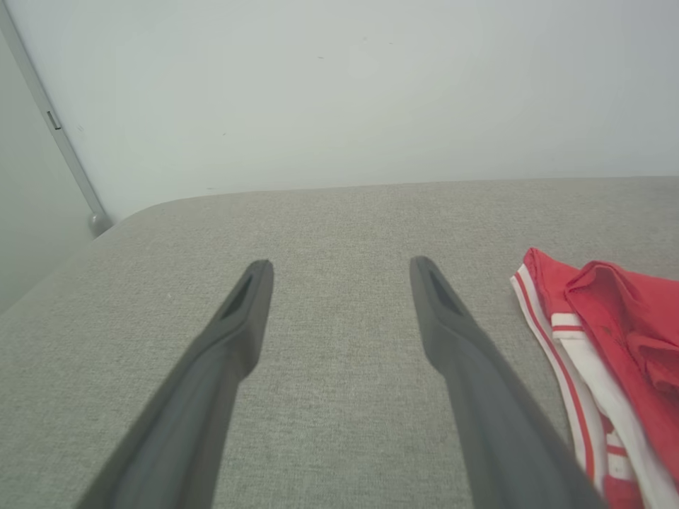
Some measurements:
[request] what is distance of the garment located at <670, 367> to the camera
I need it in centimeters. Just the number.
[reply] 15.9
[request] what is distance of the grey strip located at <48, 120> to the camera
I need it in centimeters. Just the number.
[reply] 68.5
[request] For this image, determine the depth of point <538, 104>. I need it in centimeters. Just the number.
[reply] 56.9
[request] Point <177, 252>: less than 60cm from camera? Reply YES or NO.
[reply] YES
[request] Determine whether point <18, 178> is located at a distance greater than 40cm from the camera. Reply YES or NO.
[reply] YES
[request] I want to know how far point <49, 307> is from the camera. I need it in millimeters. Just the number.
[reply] 338
